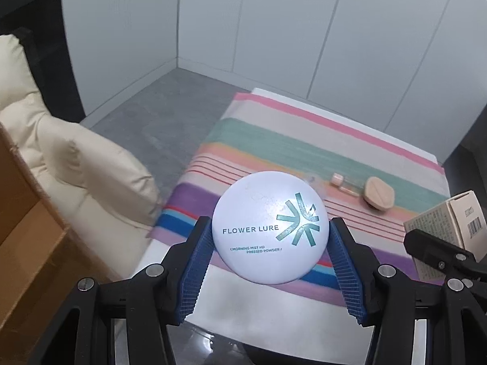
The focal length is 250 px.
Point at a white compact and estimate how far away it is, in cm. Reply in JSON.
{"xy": [269, 221], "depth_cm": 11.2}
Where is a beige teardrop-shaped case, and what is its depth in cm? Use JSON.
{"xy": [379, 193], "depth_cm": 41.9}
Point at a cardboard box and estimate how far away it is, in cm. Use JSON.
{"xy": [457, 221], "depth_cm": 12.0}
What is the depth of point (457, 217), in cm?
12.1
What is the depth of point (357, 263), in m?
0.081
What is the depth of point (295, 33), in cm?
111.6
